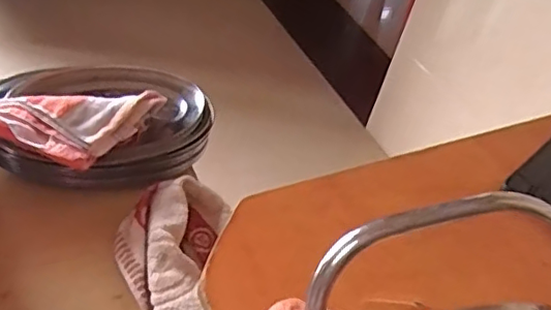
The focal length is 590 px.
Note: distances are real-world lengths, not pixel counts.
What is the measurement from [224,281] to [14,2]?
1.635 m

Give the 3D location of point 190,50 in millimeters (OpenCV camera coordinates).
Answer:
(-271, -332, 1888)

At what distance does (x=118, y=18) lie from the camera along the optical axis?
1.889 meters

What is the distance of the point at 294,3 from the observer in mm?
2075

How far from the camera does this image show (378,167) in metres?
0.610

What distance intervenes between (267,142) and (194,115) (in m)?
1.032

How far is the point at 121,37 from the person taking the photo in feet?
6.109

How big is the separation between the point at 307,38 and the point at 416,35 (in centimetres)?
73.4

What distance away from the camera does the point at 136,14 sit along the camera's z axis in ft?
6.254

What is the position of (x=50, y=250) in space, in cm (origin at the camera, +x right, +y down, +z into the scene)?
(-28.9, 12.2, 72.7)

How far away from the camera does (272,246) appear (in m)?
0.523

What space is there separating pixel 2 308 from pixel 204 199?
11.30 inches

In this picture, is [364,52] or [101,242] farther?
[364,52]

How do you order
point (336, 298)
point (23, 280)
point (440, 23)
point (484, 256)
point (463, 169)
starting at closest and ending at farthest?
point (336, 298) < point (484, 256) < point (463, 169) < point (23, 280) < point (440, 23)

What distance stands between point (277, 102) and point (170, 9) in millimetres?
464

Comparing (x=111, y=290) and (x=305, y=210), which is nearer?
(x=305, y=210)

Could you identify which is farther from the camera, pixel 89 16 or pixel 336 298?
pixel 89 16

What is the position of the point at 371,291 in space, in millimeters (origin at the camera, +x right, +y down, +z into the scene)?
(80, 115, 501)

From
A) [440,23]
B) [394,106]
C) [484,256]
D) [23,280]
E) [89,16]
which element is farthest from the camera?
[89,16]

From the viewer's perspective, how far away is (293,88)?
6.130 feet

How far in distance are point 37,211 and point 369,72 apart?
5.112ft

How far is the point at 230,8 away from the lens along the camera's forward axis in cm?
192.8

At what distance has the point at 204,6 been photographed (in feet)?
6.326
